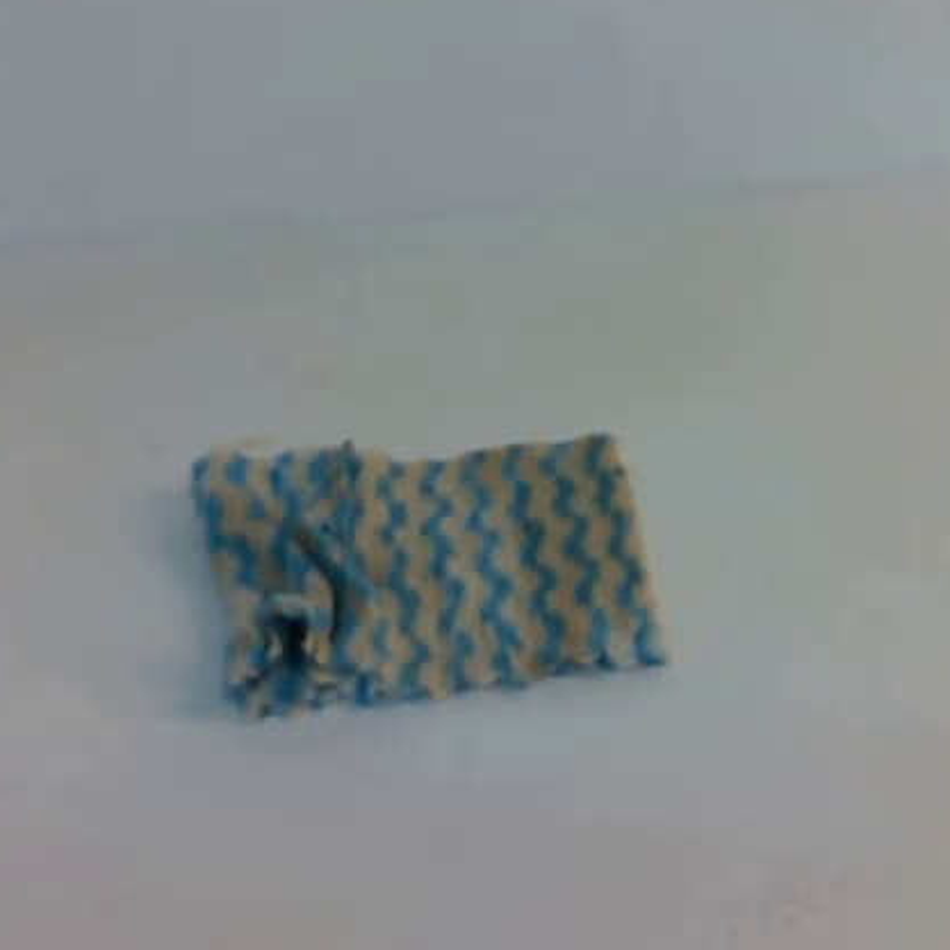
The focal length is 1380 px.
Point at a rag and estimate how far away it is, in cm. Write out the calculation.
Position in the image: (420, 568)
Edge pixels: (216, 587), (642, 539)
Apparent span = √((642 - 216)² + (587 - 539)²) = 429 px
Physical span ≈ 12.4 cm
Depth = focal length × physical span / apparent span = 1380 × 12.4 / 429 = 39.9 cm
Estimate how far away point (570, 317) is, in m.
0.512
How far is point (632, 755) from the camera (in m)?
0.352
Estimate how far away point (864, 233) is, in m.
0.552
